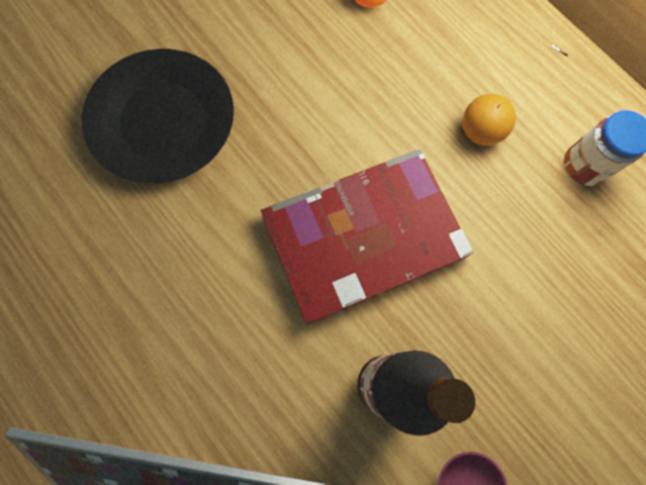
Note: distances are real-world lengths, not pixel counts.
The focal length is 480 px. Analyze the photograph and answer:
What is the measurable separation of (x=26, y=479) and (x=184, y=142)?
47.6 centimetres

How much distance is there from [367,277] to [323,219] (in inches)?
3.88

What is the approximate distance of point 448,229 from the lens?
2.124 ft

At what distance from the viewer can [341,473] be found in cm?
59.2

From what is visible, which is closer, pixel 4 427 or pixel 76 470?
pixel 76 470

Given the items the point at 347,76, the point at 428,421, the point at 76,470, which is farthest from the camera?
the point at 347,76

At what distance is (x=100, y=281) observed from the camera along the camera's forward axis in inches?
25.35

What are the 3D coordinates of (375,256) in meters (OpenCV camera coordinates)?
(0.070, 0.018, 0.635)

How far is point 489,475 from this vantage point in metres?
0.588

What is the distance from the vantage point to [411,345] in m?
0.634

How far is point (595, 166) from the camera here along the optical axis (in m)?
0.644

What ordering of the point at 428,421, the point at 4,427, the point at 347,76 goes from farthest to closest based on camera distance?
the point at 347,76 > the point at 4,427 > the point at 428,421

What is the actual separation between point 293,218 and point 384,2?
0.384 meters

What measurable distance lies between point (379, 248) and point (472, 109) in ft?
0.776

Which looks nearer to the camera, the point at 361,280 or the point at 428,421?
the point at 428,421

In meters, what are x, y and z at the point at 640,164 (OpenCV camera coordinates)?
(0.475, -0.117, 0.711)

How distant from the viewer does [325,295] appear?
0.620 meters

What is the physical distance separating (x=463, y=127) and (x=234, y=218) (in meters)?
0.357

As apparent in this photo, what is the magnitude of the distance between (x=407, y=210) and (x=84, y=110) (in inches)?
18.97

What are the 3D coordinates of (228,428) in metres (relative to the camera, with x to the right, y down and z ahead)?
(-0.119, 0.236, 0.601)

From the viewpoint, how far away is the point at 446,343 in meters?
0.636

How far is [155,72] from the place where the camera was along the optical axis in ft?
2.349

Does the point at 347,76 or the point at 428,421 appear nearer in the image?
the point at 428,421
